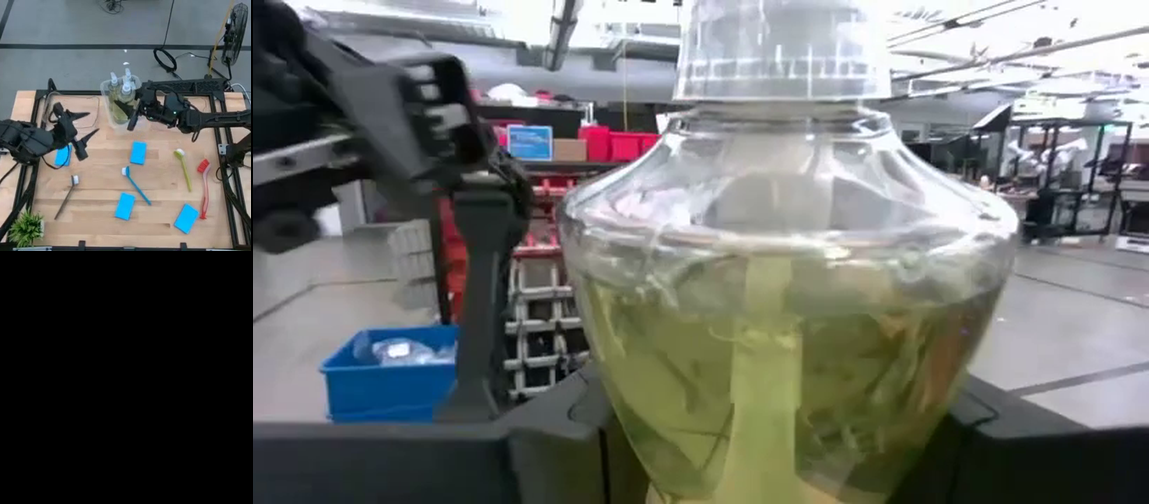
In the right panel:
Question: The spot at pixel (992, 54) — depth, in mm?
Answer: 4990

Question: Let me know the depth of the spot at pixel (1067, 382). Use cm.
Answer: 258.6

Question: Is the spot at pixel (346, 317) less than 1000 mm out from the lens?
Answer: No.

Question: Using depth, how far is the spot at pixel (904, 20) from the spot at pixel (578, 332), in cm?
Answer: 491.0

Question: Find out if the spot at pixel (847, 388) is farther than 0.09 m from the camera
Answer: No.

